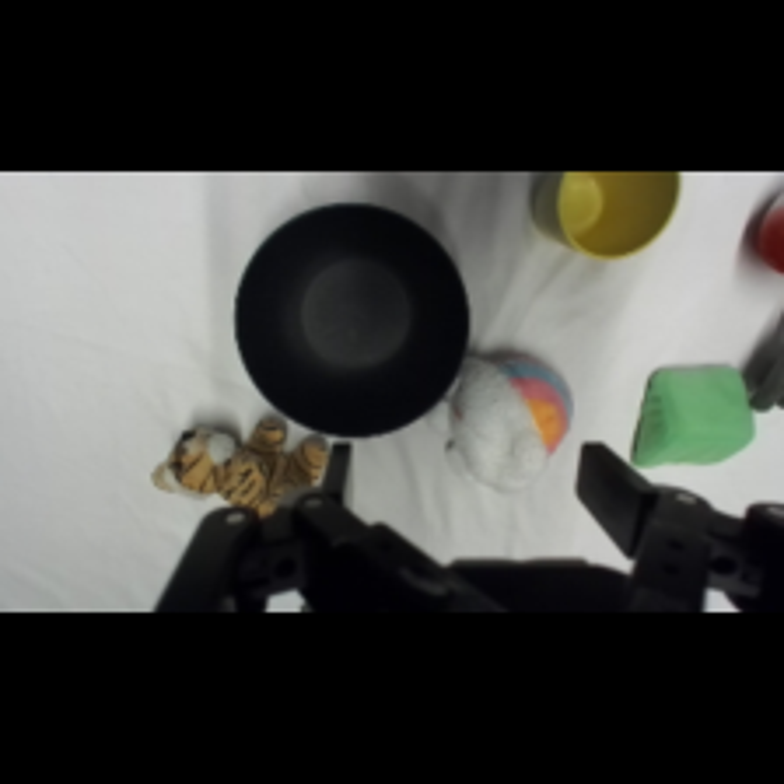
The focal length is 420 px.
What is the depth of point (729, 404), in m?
0.382
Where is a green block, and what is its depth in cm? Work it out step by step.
Location: (701, 414)
Opposite edges: (694, 369), (694, 463)
Apparent size = 463 − 369 = 94 px
Physical size ≈ 8.9 cm
Depth = focal length × physical size ÷ apparent size = 420 × 8.9 ÷ 94 = 39.8 cm
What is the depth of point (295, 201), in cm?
34.7
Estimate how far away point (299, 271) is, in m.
0.351
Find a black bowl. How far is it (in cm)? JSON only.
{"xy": [351, 323], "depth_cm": 37.7}
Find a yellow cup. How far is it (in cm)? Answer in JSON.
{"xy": [607, 215], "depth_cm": 33.8}
